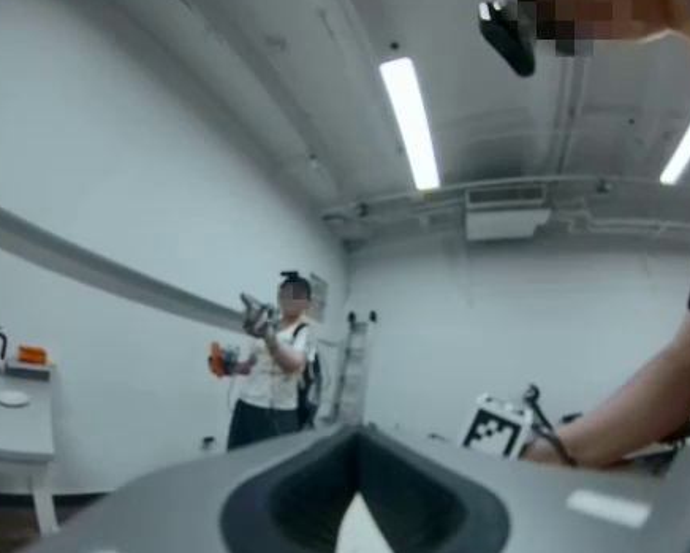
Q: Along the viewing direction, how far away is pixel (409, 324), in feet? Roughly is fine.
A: About 9 feet.
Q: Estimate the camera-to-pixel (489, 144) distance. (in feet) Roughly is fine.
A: About 7 feet.
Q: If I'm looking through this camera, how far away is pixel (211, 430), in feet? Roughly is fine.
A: About 5 feet.
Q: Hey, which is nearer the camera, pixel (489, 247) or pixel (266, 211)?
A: Pixel (266, 211).
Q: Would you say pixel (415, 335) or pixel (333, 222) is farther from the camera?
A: Pixel (333, 222).
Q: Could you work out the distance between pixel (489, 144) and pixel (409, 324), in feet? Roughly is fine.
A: About 7 feet.
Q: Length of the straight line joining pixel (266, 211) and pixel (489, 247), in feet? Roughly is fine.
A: About 9 feet.
